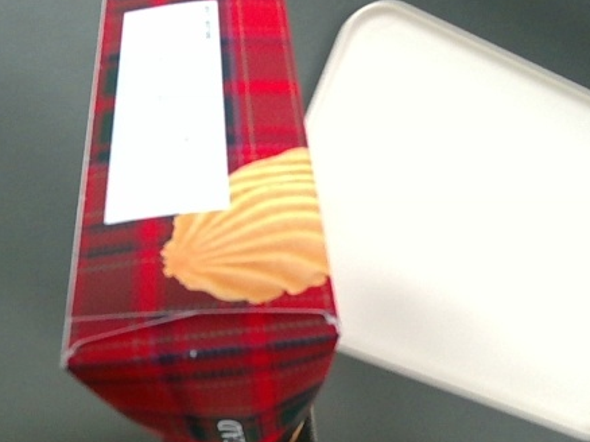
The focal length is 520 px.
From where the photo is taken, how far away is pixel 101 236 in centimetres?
7.5

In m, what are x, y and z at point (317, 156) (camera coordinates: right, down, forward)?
(0.017, -0.050, 0.420)

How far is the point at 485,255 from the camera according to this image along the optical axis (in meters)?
0.443

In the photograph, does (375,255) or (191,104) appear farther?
(375,255)

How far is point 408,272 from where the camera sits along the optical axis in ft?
1.443

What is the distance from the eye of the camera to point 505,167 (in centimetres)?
43.1

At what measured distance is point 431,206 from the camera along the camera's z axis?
432mm

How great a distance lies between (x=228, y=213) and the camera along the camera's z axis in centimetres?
7.6

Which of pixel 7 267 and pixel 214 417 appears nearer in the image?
pixel 214 417

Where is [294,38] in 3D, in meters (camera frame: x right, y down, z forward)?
(-0.001, -0.138, 0.404)

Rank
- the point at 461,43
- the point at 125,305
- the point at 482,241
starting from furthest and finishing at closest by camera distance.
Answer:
1. the point at 482,241
2. the point at 461,43
3. the point at 125,305

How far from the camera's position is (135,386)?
0.071 meters

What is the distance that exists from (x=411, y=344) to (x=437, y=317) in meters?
0.032

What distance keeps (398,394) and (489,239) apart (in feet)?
0.512

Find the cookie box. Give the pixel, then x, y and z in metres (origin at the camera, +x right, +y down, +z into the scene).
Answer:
(202,193), at (-0.014, -0.004, 0.078)

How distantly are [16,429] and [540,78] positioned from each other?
0.530 metres

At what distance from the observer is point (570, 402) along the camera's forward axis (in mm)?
471

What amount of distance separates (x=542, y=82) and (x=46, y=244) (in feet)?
1.364
